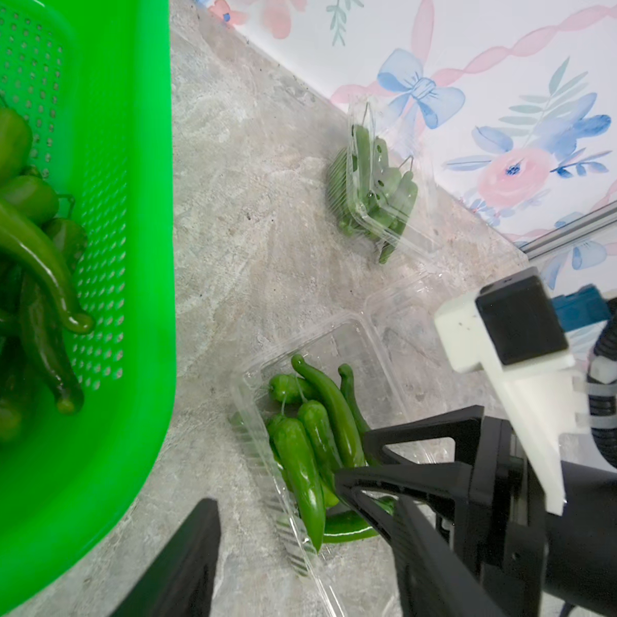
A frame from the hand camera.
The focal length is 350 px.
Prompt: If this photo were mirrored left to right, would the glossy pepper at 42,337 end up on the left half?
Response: no

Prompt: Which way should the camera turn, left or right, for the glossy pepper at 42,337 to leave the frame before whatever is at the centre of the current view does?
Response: right

